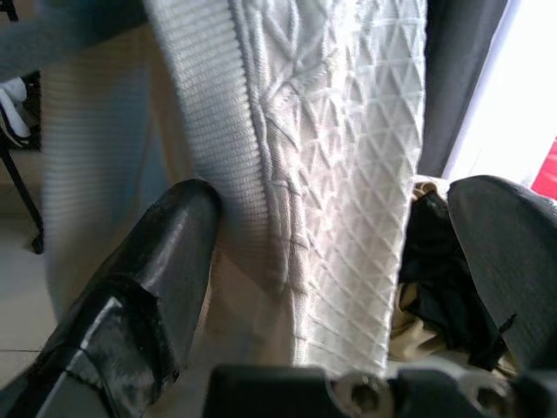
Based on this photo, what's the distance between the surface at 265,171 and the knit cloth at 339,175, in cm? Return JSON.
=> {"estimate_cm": 5}
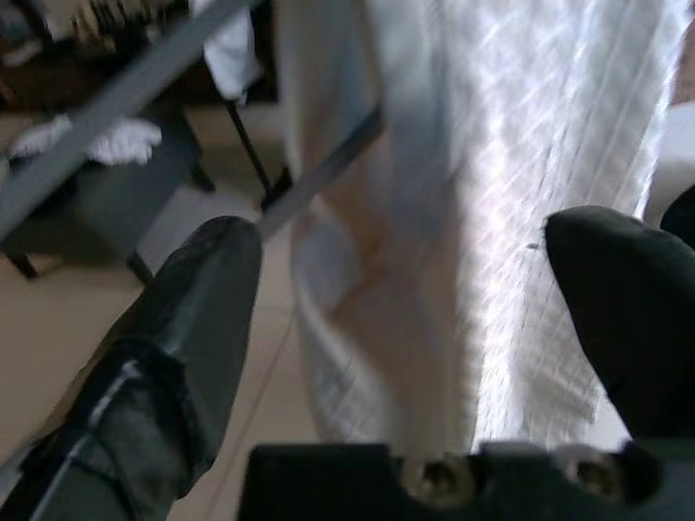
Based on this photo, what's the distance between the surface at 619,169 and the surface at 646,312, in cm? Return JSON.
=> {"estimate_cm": 8}
